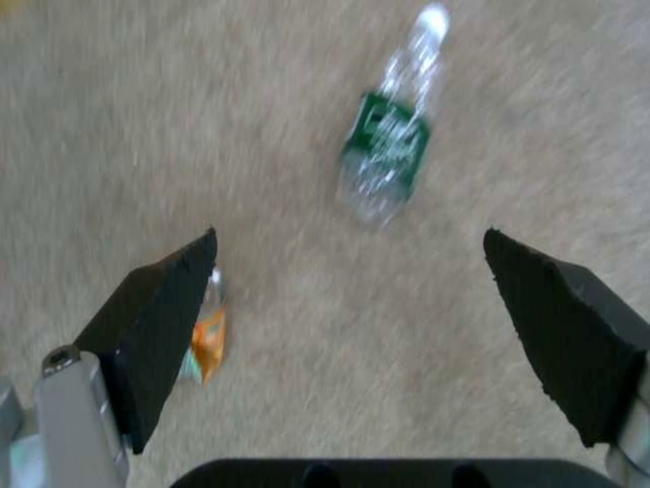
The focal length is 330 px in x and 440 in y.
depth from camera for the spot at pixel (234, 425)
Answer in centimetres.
Around 28.5cm.
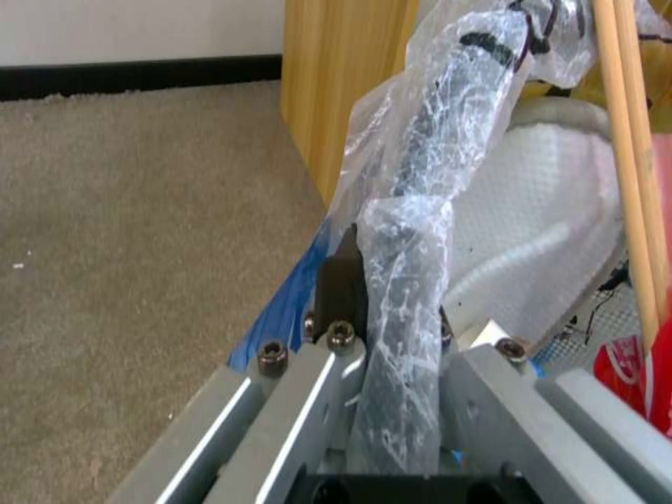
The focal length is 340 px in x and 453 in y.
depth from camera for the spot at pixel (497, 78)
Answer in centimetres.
Around 11.2cm.
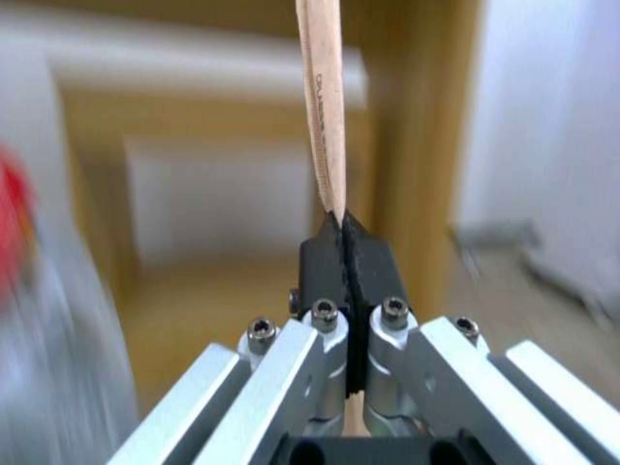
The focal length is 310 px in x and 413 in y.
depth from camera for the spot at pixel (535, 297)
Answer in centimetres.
Around 118.0cm.
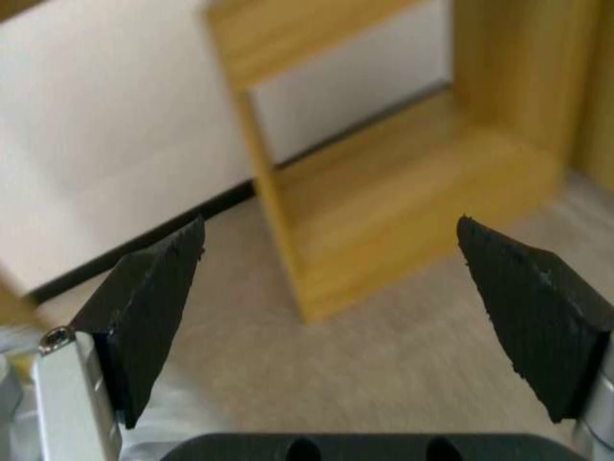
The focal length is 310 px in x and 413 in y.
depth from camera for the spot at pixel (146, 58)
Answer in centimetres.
Around 84.9cm.
